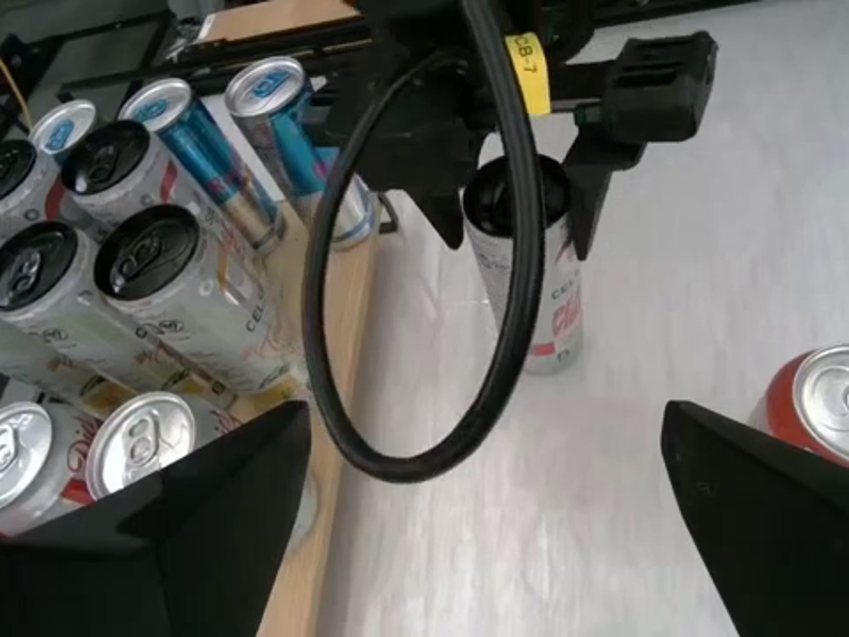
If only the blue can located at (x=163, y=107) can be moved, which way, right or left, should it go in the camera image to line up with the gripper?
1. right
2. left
1.
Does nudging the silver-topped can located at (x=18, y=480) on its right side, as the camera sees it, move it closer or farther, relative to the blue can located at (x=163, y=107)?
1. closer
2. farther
2.
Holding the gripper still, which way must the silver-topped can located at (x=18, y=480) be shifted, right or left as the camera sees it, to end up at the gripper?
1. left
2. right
2.
